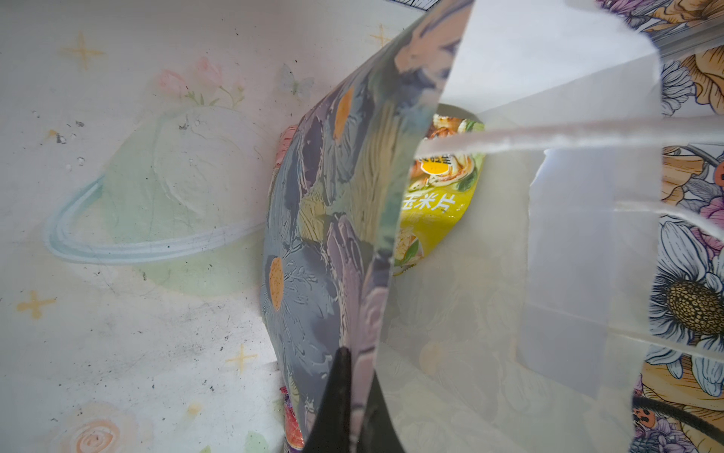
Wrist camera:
What's the distance to the spot at pixel (323, 279) from the camera position? No need to be exact. Write numbers in words.
twelve centimetres
How far is the spot at pixel (276, 222) from where the picture was taken? No need to be exact. Write numbers in words.
twenty-one centimetres
What's the as-the-crow-flies distance from the spot at pixel (426, 240) to the spot at pixel (323, 279)? No need to be exact. Write numbers in words.
nineteen centimetres
How far is the spot at pixel (78, 364) to the spot at pixel (269, 159)? No need to be exact. Write numbers in words.
twenty-five centimetres
nearer the camera? the spot at pixel (284, 239) or the spot at pixel (317, 80)
the spot at pixel (284, 239)
What's the distance to the spot at pixel (426, 240) from the camera position? No need to be exact. Write numbers in words.
twenty-nine centimetres
Judge whether the spot at pixel (269, 159) lies more than 73 centimetres away from the camera. (yes/no)
no
